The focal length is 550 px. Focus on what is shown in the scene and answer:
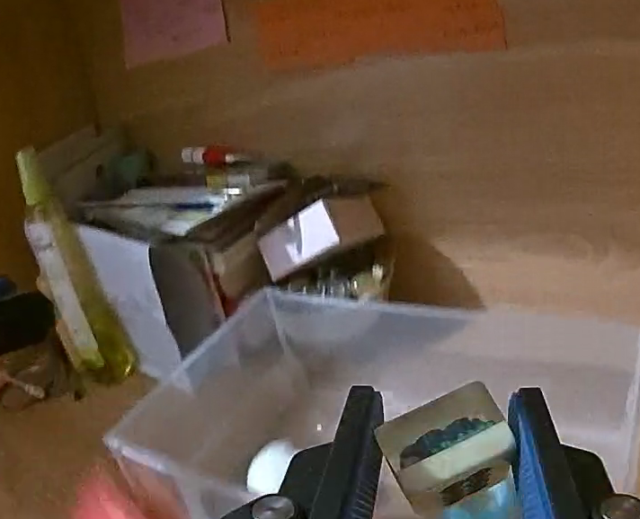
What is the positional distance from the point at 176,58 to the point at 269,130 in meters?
0.127

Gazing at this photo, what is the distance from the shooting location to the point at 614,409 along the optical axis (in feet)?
0.935

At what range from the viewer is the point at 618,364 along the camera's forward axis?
27.1 cm

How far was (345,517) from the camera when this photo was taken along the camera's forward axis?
80 mm

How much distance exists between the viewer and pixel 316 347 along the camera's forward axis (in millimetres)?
397

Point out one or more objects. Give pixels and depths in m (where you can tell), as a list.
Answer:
- small square case (442, 448): 0.107 m
- clear plastic bin (633, 383)

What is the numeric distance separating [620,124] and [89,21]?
0.545m

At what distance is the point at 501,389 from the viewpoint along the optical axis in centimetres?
32.5

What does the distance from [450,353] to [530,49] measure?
8.15 inches

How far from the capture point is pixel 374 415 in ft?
0.364

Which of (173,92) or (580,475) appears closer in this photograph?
(580,475)

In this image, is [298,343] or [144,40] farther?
[144,40]

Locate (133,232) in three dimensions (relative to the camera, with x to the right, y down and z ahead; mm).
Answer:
(-147, -21, 420)

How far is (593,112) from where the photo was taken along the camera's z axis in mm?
327

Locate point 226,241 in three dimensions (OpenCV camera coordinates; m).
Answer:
(-0.073, -0.013, 0.425)

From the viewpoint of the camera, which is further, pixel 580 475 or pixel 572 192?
pixel 572 192

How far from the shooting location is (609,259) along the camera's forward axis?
0.365 meters

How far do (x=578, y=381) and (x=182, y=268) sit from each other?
29.2 centimetres
